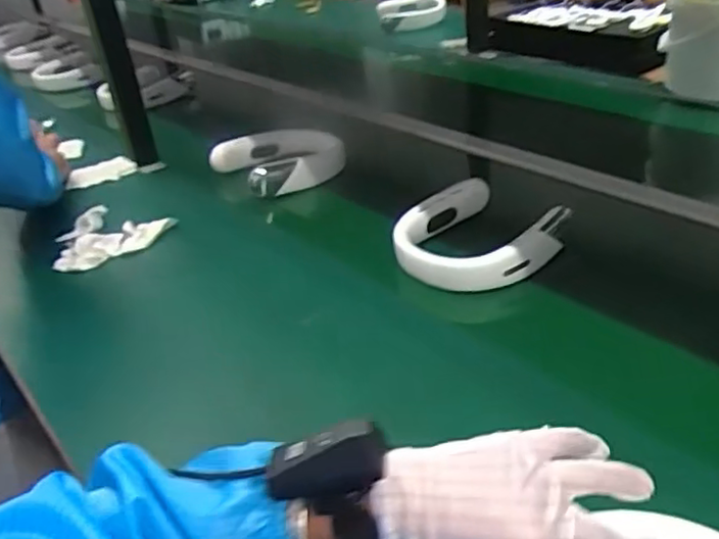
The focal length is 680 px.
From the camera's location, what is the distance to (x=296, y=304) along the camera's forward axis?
0.907 m

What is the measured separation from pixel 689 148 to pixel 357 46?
1050mm

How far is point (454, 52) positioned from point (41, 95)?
1181 mm

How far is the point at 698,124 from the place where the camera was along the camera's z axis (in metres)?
1.300

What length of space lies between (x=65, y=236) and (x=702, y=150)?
4.130 ft

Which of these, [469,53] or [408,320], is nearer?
[408,320]

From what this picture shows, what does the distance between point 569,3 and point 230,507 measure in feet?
5.611

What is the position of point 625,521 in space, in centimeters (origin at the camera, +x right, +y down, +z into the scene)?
(16.5, 15.6, 41.4)

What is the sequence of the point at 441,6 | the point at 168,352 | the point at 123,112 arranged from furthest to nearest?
the point at 441,6 → the point at 123,112 → the point at 168,352

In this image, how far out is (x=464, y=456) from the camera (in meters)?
0.420

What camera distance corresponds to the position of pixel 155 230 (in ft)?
3.362

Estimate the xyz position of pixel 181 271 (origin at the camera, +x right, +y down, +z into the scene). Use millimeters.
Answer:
(-252, 3, 982)

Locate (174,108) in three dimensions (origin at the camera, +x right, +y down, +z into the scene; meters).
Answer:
(-0.474, -0.411, 1.789)

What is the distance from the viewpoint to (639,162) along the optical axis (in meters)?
1.561

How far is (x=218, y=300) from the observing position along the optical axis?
93.9cm

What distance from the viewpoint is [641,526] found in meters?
0.409

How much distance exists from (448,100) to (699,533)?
4.911 feet

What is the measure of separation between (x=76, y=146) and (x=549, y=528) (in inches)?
54.09

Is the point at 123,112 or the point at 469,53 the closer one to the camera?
the point at 123,112

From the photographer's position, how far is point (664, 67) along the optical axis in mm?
1393

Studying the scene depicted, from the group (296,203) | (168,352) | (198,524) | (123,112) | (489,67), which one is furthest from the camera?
(489,67)

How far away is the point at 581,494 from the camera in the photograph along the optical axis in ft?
1.335

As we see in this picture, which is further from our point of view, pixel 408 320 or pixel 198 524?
pixel 408 320
